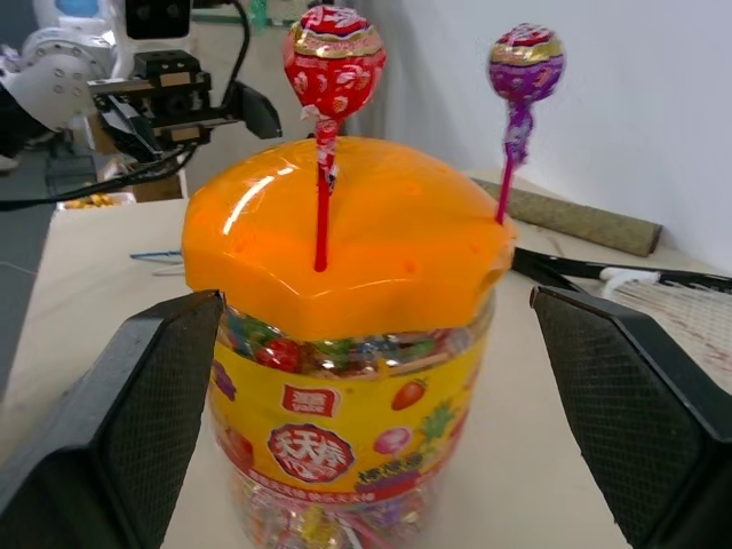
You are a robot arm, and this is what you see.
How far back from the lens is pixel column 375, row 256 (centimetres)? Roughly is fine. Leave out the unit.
15
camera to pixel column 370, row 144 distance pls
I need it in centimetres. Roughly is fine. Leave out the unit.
20
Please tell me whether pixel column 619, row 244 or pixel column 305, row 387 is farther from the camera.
pixel column 619, row 244
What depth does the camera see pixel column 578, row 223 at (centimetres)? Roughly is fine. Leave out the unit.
63
